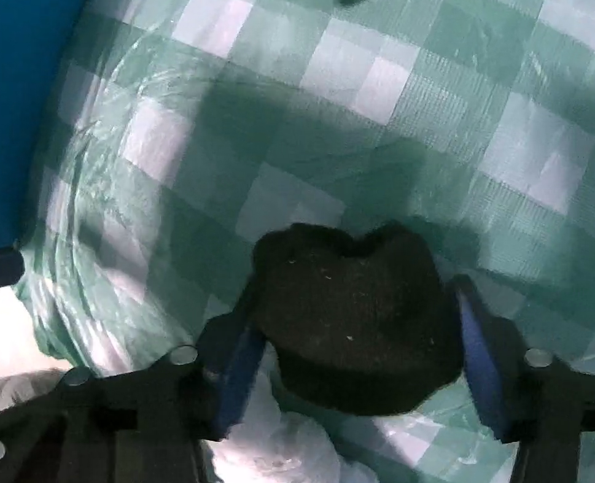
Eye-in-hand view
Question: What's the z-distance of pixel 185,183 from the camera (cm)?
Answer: 15 cm

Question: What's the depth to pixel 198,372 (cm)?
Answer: 8 cm

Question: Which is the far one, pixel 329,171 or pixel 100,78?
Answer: pixel 100,78

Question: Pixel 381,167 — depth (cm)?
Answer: 12 cm

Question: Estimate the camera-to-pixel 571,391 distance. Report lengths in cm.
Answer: 6 cm

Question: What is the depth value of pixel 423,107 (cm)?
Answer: 11 cm

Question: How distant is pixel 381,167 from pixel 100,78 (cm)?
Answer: 15 cm

